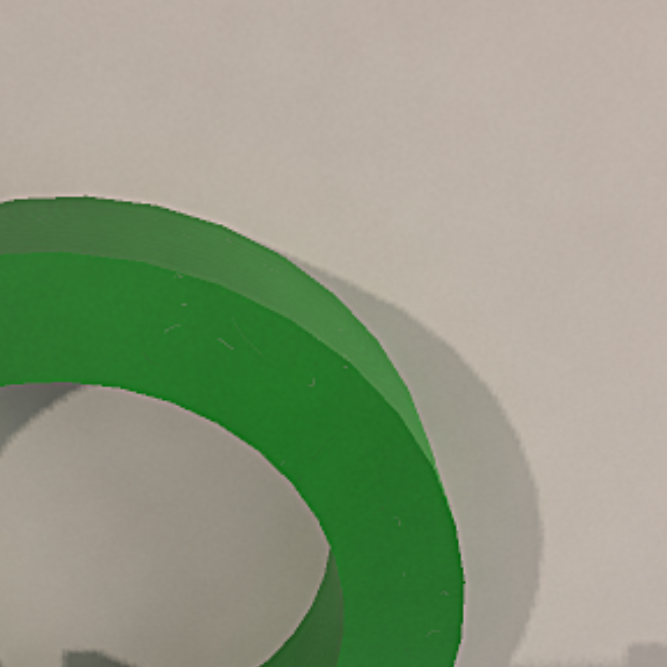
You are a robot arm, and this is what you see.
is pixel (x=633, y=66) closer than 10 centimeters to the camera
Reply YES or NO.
NO

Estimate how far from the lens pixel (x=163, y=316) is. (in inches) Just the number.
5.3

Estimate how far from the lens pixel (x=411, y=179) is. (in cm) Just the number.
15.5

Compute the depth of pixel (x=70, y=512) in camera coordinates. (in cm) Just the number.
17.1

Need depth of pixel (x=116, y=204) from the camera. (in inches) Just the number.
5.9

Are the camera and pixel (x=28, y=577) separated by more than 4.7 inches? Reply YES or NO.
YES

